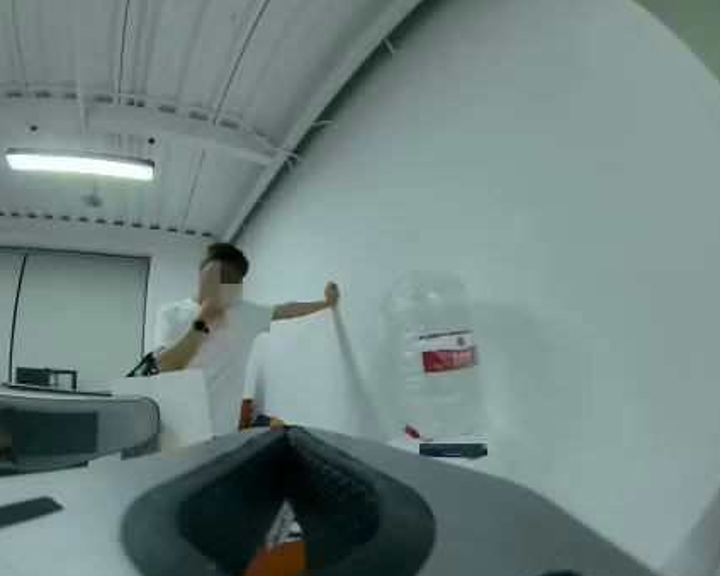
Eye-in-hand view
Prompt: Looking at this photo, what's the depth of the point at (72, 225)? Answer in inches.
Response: ~73.4 in

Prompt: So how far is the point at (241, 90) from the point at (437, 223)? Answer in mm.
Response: ~1597 mm

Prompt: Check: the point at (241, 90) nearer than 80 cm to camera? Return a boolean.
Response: False

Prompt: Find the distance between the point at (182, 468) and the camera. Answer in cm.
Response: ~5.8 cm

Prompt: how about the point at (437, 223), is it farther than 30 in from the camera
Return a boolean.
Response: True

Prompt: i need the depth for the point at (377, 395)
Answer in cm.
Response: ~114.9 cm

